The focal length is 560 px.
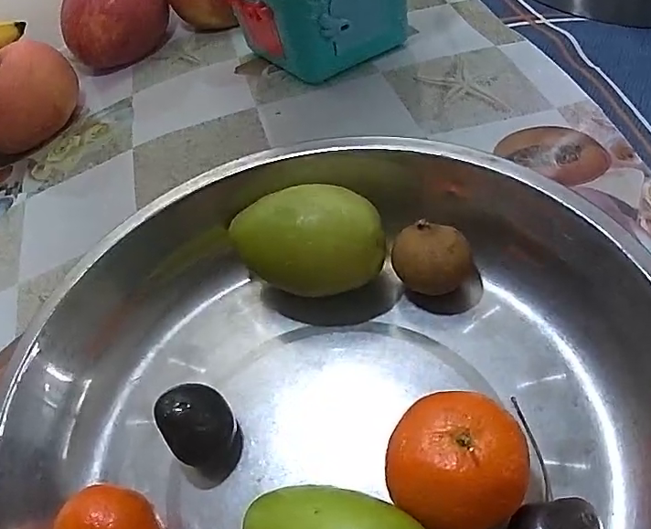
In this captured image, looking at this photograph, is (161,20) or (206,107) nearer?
(206,107)

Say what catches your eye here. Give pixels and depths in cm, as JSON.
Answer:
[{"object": "teal box", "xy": [325, 7], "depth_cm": 25.5}]

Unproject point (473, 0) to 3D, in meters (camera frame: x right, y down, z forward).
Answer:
(0.092, -0.178, 0.329)

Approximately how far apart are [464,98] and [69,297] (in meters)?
0.199

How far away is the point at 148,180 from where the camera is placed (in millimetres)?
265

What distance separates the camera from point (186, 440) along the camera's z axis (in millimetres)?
162

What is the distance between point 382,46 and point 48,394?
23.8 cm

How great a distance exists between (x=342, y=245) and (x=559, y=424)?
0.295 ft

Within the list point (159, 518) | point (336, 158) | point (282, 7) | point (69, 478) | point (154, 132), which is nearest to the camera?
point (159, 518)

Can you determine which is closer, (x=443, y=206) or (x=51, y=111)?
(x=443, y=206)

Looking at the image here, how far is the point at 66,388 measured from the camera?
0.184m

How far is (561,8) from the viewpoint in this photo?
316mm

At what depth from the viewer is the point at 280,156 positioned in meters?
0.207

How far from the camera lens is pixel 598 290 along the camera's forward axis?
16.8cm

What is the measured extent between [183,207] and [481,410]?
130mm

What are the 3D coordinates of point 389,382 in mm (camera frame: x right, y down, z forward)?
(21, 39, 182)

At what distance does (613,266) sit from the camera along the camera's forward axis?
0.533 ft

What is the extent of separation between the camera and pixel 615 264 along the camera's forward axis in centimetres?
16.2
